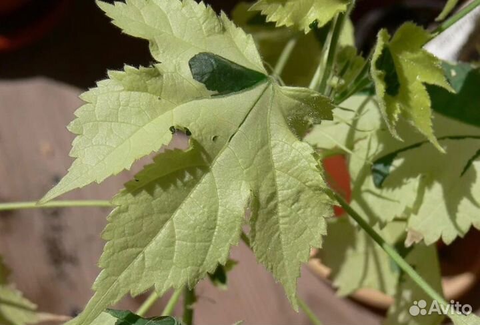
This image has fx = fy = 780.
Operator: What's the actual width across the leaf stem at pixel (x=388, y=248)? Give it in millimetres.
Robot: I'd say 4 mm.
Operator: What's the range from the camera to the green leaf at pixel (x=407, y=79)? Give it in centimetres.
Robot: Approximately 31.8 cm.
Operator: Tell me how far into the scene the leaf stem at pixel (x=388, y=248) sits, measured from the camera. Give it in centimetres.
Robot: I'd estimate 32.4 cm.
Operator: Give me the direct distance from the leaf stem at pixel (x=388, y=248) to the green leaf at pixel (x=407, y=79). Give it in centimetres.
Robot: They're about 7.0 cm apart.
